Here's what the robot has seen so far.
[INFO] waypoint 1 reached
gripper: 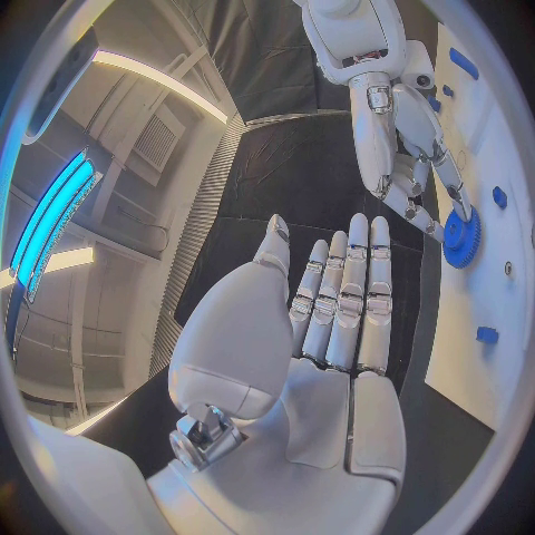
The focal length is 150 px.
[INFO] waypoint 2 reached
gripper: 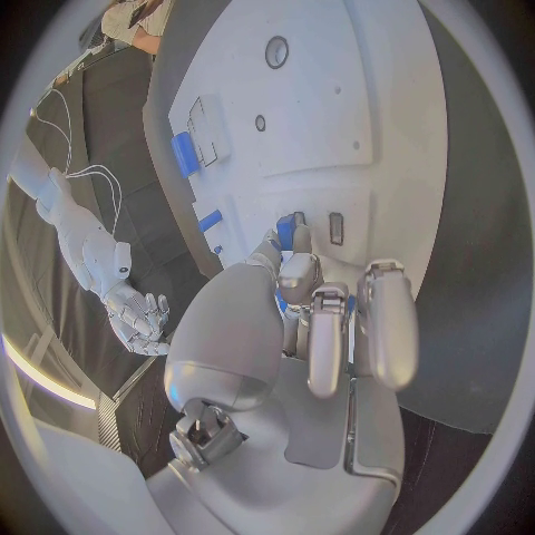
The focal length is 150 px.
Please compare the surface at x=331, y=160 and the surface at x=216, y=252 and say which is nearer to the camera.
the surface at x=331, y=160
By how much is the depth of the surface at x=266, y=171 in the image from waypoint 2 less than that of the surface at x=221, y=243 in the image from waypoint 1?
89.9cm
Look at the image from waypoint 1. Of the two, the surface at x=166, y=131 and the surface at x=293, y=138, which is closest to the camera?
the surface at x=293, y=138
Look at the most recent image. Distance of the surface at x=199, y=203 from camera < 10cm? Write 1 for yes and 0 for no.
0
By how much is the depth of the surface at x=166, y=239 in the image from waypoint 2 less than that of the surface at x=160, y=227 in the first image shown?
59.8cm
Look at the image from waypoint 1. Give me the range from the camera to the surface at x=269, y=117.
108.8cm
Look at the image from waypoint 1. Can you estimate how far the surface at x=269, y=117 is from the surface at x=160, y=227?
159.2cm
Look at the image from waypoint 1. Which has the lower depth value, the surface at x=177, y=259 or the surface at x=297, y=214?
the surface at x=297, y=214
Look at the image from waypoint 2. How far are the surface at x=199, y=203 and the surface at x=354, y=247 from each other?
28.5cm
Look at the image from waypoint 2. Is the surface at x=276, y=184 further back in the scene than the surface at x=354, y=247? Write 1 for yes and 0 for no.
1
